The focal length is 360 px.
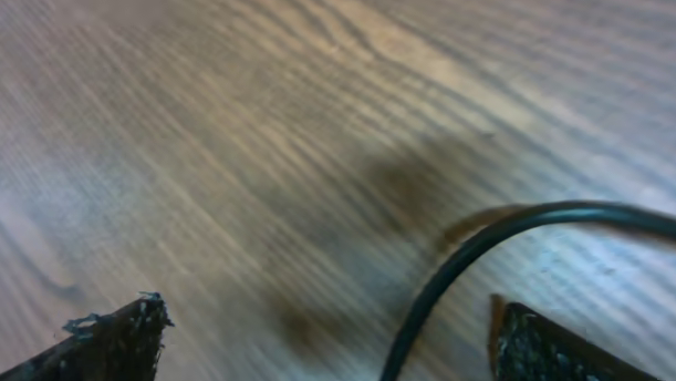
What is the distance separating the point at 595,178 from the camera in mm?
102

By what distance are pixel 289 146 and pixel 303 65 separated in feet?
0.10

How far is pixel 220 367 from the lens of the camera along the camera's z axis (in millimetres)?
130

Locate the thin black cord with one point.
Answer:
[484,239]

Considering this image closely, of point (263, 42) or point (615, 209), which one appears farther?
point (263, 42)

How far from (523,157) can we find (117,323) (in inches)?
4.49

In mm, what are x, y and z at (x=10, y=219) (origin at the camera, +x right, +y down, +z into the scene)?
(-162, 14, 175)

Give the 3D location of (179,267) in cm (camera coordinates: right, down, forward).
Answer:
(-6.2, 3.0, 14.1)

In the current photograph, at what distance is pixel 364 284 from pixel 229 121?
0.08 meters

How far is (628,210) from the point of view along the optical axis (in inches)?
3.86

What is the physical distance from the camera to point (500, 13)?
11.6cm

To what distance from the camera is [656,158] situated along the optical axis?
0.10 meters

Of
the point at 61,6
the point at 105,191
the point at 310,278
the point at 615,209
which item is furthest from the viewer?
the point at 61,6

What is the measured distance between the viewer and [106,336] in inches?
2.74

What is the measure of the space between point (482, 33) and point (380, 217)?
0.226 ft

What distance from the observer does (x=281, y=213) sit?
0.427 ft

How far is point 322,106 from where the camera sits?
131mm

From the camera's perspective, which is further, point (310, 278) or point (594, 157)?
point (310, 278)
